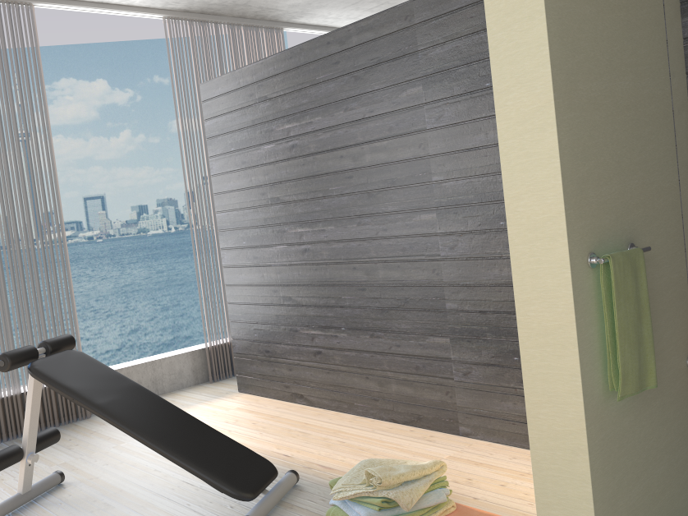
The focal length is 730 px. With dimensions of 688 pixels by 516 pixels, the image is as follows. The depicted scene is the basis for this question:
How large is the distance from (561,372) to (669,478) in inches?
26.3

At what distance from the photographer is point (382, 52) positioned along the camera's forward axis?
367 cm

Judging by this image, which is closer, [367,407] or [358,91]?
[358,91]

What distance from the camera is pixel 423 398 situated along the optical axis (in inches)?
149

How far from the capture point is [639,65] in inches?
92.8

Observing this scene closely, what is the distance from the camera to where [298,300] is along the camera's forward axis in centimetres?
445

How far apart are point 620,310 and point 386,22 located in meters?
2.10

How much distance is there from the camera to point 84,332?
108ft

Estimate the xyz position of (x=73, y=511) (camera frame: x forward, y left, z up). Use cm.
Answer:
(322, 119, -112)

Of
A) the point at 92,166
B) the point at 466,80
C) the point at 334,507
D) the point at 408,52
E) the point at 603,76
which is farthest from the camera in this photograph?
the point at 92,166

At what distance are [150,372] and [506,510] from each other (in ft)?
10.6

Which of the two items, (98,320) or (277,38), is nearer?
(277,38)

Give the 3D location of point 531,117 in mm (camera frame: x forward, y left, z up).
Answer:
(2079, -537, 400)

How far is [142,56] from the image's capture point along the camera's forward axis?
32791mm

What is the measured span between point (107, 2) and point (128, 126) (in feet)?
96.1

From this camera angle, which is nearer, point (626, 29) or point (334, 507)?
point (626, 29)

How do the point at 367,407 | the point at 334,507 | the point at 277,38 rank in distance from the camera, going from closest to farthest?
the point at 334,507 < the point at 367,407 < the point at 277,38

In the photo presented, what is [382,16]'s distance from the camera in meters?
3.63

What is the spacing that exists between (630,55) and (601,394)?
1077mm

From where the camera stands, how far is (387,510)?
260 centimetres

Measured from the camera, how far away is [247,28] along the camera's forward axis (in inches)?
228

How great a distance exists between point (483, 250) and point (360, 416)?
135cm

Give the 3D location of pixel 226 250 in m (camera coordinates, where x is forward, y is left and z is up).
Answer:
(4.98, 0.81, 0.05)
